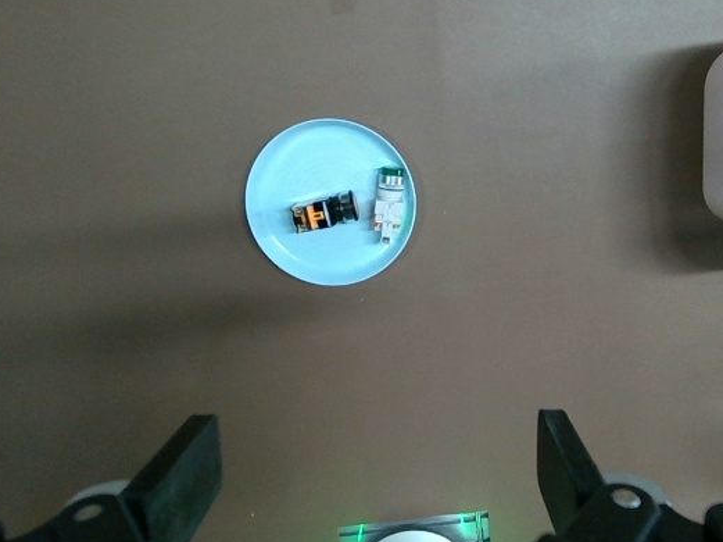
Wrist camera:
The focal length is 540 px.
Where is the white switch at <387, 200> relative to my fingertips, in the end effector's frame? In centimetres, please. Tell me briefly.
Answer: It's 2.1cm left, 4.6cm up and 41.2cm forward.
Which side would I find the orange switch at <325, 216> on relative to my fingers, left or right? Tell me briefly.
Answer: It's left for the orange switch at <325, 216>.
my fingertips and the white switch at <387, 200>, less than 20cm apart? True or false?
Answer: False.
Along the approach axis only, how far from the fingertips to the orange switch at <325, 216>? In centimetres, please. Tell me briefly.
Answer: Estimated 41.0cm.
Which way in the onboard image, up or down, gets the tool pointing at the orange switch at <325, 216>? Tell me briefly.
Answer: Looks like up.
